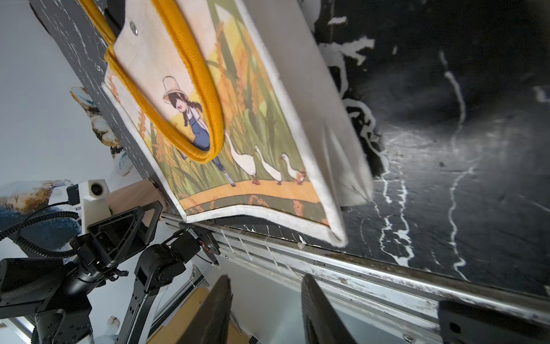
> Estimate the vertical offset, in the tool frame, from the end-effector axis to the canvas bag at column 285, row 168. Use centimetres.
up: 2.4
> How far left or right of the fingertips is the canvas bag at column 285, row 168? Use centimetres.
right: 1.3
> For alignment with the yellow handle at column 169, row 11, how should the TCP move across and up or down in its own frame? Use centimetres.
left: 6.7 / up: 12.2
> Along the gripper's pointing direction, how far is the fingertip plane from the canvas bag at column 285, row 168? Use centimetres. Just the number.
7.4
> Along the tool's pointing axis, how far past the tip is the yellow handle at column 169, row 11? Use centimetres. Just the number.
9.8
